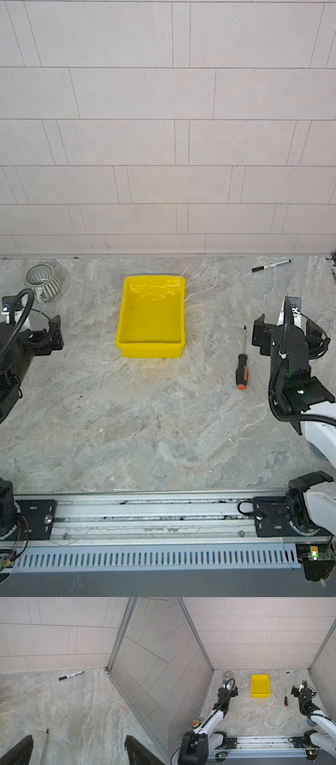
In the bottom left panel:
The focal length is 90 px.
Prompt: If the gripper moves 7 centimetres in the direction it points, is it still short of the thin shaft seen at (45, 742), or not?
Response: Yes.

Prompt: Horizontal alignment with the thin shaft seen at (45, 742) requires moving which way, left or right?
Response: Left.

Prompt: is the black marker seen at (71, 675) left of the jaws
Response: Yes.

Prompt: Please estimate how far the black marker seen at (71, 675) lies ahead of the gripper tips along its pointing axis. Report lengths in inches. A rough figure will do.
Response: 15 inches.

